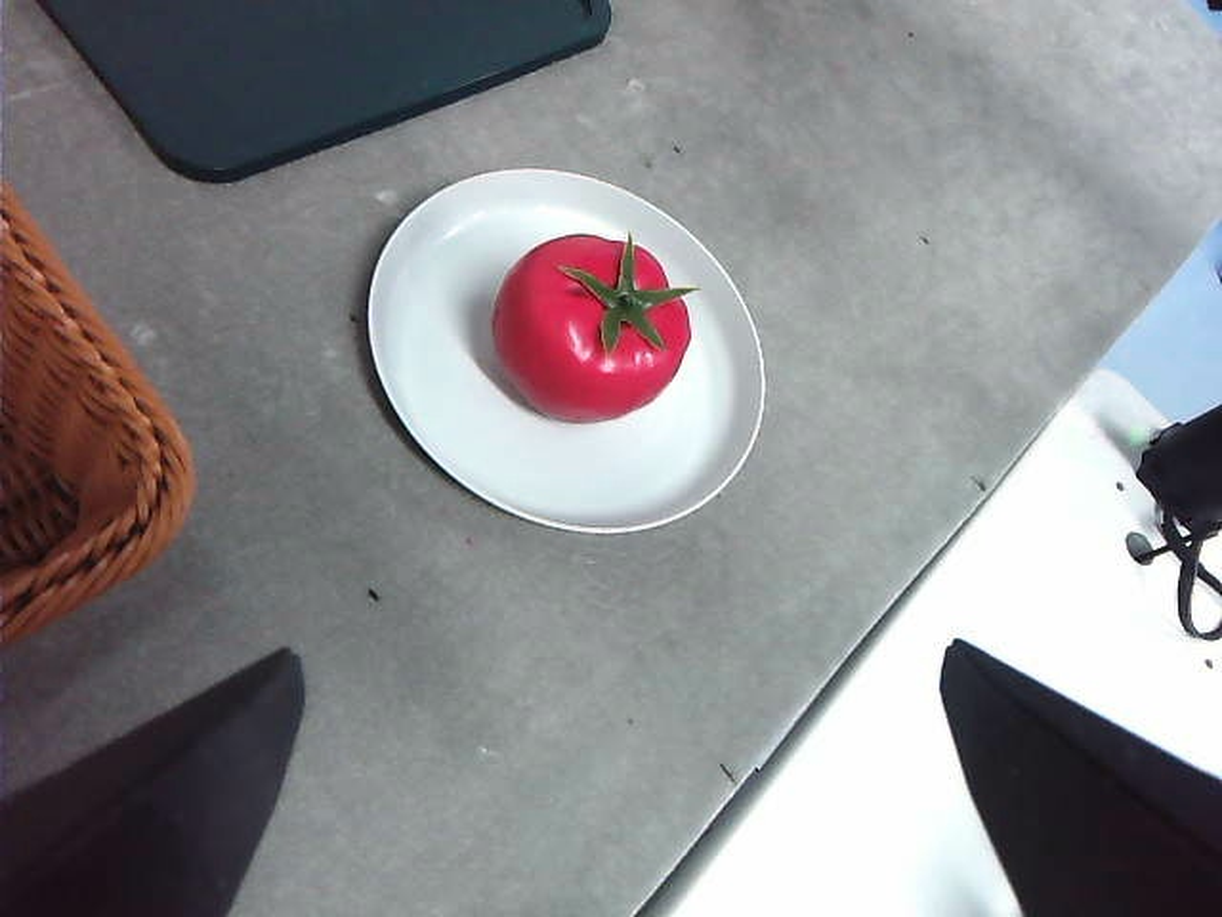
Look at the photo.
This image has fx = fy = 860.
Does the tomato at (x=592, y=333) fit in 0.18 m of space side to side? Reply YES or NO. YES
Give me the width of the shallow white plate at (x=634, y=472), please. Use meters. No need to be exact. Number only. 0.19
